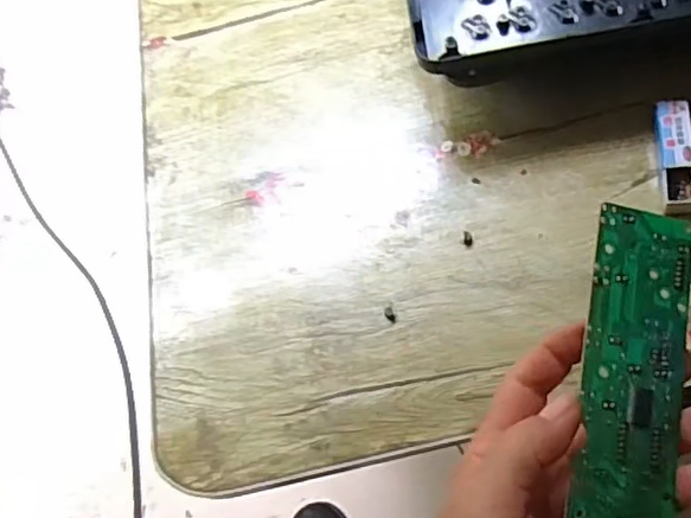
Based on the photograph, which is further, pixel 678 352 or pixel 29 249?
pixel 29 249

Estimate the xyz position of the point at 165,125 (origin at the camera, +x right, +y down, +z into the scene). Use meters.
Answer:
(-0.127, -0.097, 0.531)

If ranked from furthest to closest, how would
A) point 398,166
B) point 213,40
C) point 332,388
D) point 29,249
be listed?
point 29,249 → point 213,40 → point 398,166 → point 332,388

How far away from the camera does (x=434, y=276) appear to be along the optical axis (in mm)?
428

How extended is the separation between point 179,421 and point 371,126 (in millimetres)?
230

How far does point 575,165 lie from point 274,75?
0.233 metres

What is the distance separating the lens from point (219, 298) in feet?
1.513

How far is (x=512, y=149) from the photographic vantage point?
0.450 meters

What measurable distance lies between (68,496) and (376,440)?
26.57 inches

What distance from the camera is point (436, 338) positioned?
0.414 metres

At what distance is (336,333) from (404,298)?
4.8 centimetres

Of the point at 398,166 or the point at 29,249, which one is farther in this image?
the point at 29,249

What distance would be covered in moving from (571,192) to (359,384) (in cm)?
18.2

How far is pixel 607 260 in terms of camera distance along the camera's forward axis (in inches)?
11.24

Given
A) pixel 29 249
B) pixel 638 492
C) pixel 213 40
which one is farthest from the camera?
pixel 29 249

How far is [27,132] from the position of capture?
1203 millimetres

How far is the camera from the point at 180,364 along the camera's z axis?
0.453 m

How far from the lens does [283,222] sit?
1.555 ft

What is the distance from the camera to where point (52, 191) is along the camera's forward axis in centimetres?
113.5

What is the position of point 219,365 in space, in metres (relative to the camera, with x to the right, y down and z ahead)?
(-0.075, 0.067, 0.443)

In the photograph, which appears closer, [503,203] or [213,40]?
[503,203]

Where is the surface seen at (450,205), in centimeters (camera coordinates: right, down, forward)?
(7.0, -3.5, 44.3)

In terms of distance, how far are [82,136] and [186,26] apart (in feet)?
2.193
